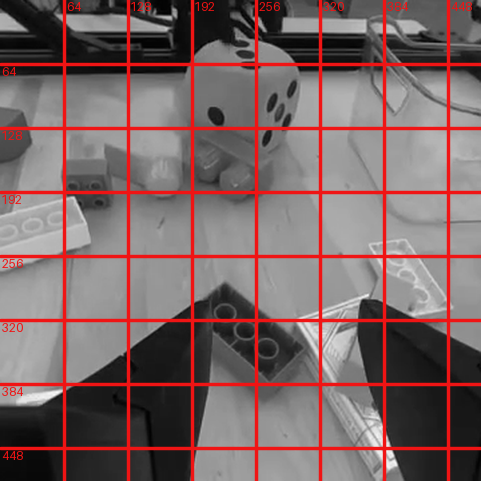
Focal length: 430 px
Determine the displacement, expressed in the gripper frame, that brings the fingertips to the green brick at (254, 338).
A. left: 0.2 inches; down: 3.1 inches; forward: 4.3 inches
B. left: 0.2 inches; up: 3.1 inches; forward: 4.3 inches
A.
